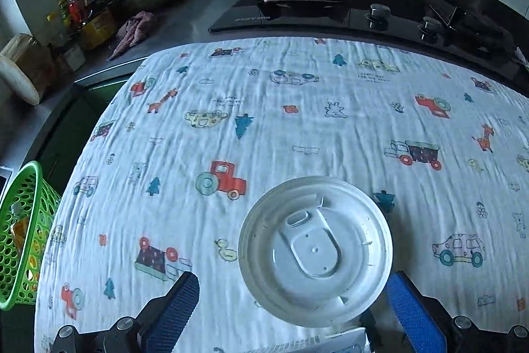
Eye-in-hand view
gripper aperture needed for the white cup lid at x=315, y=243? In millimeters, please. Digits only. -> 98
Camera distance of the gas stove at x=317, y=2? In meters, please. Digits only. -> 0.379
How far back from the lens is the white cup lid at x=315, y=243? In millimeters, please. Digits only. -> 160
